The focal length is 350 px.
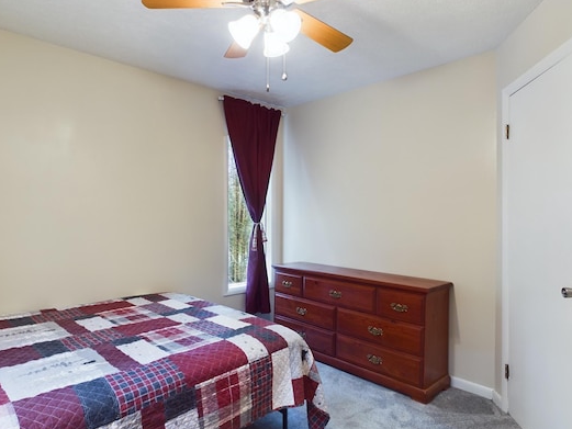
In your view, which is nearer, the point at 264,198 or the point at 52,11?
the point at 52,11

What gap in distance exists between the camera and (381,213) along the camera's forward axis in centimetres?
326

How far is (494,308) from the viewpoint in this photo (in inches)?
102

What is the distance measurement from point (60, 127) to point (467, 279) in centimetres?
325

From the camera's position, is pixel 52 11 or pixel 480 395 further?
pixel 480 395

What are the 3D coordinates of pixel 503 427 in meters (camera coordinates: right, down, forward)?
(1.36, 1.33, 2.25)

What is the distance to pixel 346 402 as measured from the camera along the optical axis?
2.52m

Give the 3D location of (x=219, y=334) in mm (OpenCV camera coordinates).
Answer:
(-381, 676, 1962)

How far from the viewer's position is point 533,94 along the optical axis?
215 centimetres

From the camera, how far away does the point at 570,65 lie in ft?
5.92

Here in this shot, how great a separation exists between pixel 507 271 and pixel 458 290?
1.46ft

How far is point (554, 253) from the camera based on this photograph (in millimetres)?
1937

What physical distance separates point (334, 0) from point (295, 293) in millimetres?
2382

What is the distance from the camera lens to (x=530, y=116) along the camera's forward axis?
2175mm

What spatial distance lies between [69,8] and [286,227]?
280 centimetres

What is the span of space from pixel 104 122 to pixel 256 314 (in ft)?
7.64

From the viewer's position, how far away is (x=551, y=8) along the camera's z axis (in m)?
1.96

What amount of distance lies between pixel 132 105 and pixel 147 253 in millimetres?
1252

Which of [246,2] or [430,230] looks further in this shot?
[430,230]

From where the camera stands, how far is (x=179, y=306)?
8.34 ft

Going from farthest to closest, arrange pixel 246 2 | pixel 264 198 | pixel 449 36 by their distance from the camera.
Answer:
pixel 264 198 → pixel 449 36 → pixel 246 2

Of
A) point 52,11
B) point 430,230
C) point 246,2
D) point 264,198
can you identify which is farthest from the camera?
point 264,198

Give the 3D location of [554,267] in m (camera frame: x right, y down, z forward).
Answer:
(1.43, 0.28, 1.94)
